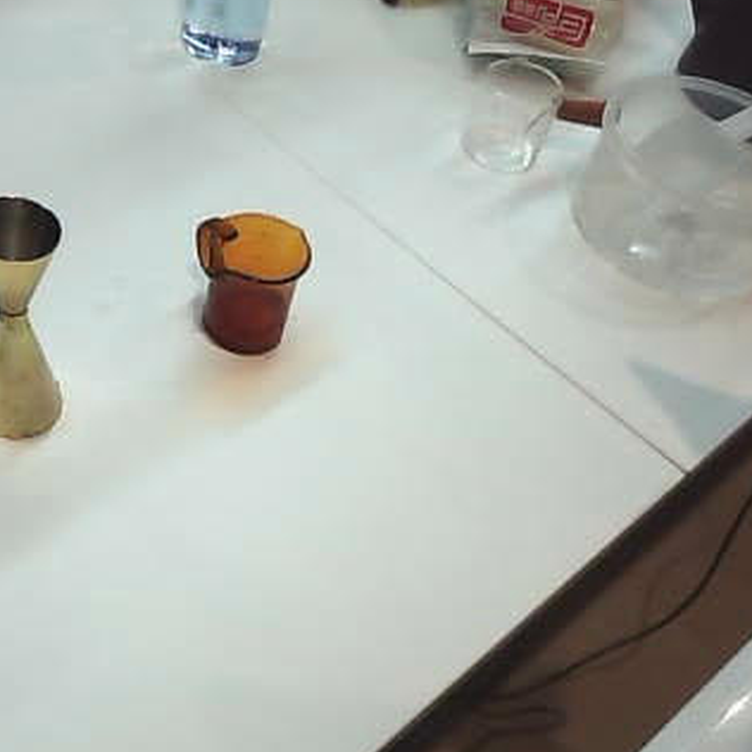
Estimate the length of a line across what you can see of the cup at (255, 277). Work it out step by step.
Real size: about 8.0 cm
Endpoints: (250, 212), (262, 349)
Size in pixels = sqrt((262 - 250)^2 + (349 - 212)^2) = 138 px
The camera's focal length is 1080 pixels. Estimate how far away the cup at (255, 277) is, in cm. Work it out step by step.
Distance = focal length * real size / size in pixels = 1080 * 8.0 / 138 = 62.6 cm
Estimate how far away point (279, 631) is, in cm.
54.1
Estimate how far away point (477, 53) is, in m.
0.861
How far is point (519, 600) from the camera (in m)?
0.576
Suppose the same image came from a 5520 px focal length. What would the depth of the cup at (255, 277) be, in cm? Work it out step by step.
Distance = focal length * real size / size in pixels = 5520 * 8.0 / 138 = 320.0 cm
